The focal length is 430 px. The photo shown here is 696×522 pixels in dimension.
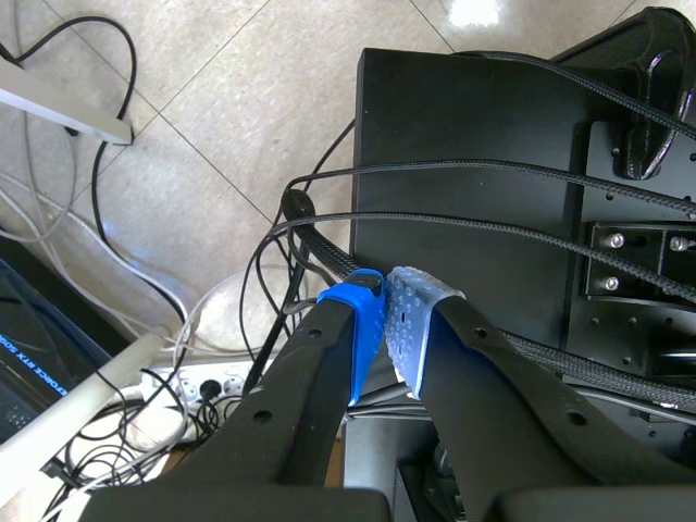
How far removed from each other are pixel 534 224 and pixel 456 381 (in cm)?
23.9

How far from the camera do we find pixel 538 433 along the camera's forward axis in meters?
0.07

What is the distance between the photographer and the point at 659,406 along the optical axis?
0.939 feet

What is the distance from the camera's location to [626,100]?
226mm

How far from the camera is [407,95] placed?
0.898 feet

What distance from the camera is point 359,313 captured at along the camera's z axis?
0.10m

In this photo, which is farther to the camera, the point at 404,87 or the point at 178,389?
the point at 178,389

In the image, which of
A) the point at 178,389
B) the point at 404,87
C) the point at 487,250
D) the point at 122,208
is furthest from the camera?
the point at 178,389

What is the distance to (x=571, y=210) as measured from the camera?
11.70 inches

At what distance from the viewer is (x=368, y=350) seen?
116mm

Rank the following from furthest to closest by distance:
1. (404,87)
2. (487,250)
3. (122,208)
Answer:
(122,208) > (487,250) > (404,87)

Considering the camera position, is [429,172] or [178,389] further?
[178,389]

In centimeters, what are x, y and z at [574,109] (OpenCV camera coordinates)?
(15.1, -10.9, 28.6)

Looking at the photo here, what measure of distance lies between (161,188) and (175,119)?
0.11m

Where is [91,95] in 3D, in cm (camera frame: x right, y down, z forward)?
(-40.6, -27.5, 66.4)

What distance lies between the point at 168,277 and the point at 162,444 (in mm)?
305

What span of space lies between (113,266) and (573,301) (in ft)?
2.23

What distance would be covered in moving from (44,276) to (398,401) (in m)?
0.60

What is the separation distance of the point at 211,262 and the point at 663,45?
2.116ft

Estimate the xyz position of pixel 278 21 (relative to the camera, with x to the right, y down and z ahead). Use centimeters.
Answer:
(-11.4, -39.5, 67.2)

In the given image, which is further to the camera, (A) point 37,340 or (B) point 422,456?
(A) point 37,340

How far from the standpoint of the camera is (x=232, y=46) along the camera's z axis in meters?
0.67

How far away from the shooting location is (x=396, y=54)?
0.27 meters
